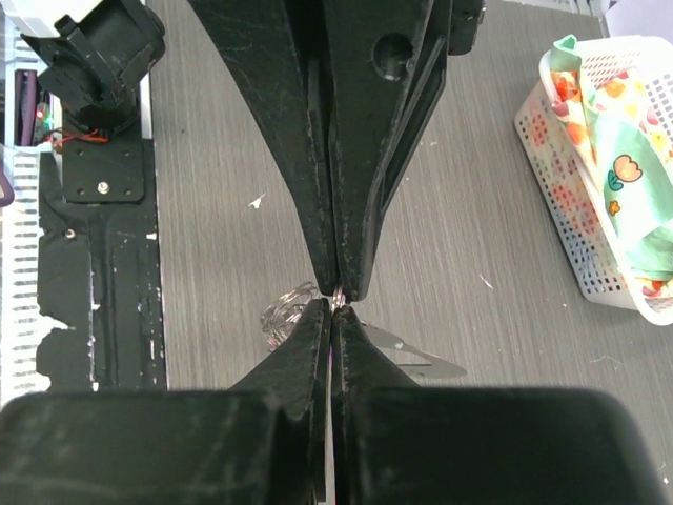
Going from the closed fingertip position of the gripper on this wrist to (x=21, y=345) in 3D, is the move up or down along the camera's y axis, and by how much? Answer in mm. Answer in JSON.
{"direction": "down", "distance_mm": 59}

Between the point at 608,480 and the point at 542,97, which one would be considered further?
the point at 542,97

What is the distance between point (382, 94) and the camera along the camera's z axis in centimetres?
9.5

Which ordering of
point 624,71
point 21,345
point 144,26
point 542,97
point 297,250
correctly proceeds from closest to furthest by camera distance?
point 144,26, point 21,345, point 297,250, point 542,97, point 624,71

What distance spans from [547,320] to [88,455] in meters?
0.619

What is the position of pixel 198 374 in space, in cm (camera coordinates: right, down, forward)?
(-13.0, 11.4, 42.7)

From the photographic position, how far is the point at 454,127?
1.963ft

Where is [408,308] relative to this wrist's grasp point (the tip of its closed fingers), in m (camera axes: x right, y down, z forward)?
(0.083, 0.044, 0.365)

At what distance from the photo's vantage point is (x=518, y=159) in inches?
24.50

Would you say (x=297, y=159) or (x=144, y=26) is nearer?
(x=297, y=159)

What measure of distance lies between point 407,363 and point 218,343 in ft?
0.671

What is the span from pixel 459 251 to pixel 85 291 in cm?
40.5

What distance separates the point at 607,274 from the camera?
0.536 metres

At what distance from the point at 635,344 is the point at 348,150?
672 mm

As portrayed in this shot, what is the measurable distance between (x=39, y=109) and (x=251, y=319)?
28.6cm

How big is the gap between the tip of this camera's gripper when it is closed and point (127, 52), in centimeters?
30.4

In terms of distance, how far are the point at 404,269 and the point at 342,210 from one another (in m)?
0.415

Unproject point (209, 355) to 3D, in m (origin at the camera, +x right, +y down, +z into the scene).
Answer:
(-0.121, 0.098, 0.434)

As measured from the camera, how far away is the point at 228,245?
46.5 cm

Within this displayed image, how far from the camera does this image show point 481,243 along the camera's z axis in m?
0.569

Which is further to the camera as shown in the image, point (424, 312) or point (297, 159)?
point (424, 312)

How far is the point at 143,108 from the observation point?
1.541 ft

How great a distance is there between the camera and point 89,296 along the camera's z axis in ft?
1.348

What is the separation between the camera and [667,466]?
586 millimetres

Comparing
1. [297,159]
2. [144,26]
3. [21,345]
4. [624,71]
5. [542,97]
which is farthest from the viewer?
[624,71]

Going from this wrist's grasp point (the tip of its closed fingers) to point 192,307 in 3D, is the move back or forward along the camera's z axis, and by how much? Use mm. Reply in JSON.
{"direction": "forward", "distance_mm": 290}

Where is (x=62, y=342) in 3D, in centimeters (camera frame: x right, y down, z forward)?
(-23.9, 7.8, 39.4)
